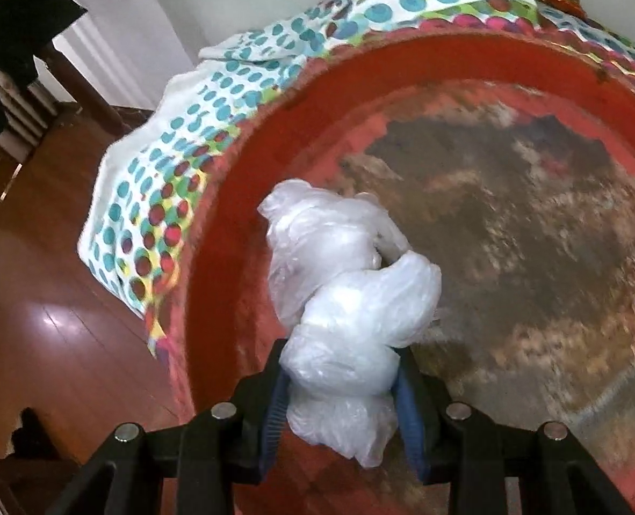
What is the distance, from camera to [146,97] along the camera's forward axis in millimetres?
989

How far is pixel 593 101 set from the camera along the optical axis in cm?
14.6

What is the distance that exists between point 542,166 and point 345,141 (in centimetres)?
11.8

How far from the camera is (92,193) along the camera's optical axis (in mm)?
1138

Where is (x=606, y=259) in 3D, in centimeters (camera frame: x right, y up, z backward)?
(15.4, -0.1, -12.6)

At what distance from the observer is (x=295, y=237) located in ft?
0.388

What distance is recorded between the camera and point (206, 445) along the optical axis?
6.2cm

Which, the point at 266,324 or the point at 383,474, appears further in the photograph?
the point at 266,324

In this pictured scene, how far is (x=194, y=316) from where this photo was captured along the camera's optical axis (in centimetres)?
12.7

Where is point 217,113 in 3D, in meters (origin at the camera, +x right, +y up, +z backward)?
(-0.135, 0.190, -0.396)

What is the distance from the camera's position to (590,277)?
0.126 metres

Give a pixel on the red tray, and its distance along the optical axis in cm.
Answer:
[587,78], 13.8 cm

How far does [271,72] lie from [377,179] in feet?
1.231

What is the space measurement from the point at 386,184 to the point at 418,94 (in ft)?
0.239

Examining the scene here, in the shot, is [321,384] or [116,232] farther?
[116,232]

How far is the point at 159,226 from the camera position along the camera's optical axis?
1.093 feet

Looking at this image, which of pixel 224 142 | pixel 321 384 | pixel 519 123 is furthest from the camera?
pixel 224 142

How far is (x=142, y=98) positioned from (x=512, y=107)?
1270 mm
